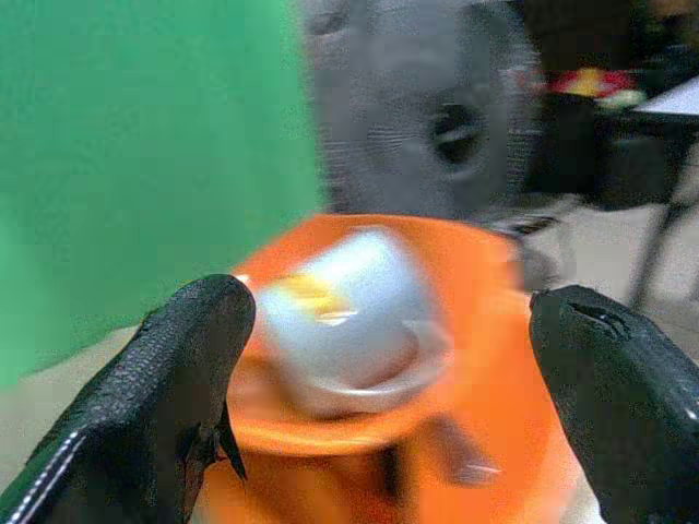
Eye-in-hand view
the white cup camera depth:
196 mm
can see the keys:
Nope
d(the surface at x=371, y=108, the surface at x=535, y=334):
565 mm
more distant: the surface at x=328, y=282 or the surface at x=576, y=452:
The surface at x=328, y=282
